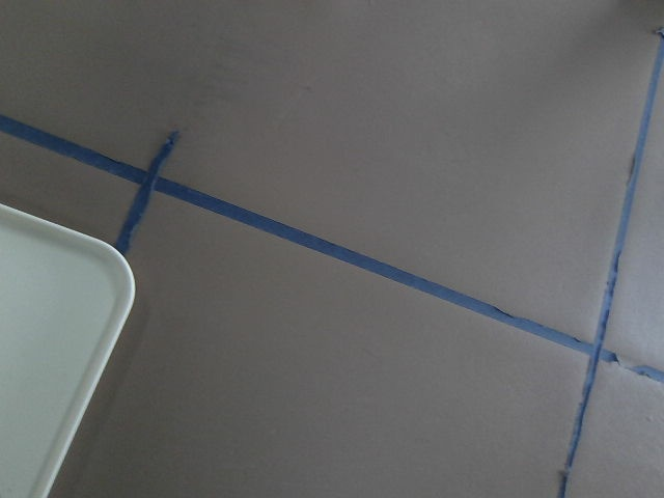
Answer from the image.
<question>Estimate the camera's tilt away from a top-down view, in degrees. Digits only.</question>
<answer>18</answer>
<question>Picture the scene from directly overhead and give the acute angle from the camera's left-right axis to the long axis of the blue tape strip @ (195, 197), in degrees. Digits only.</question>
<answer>19</answer>
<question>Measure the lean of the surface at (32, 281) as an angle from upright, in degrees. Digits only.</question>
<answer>90</answer>
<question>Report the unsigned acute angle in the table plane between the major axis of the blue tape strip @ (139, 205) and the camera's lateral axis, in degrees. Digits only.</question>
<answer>69</answer>
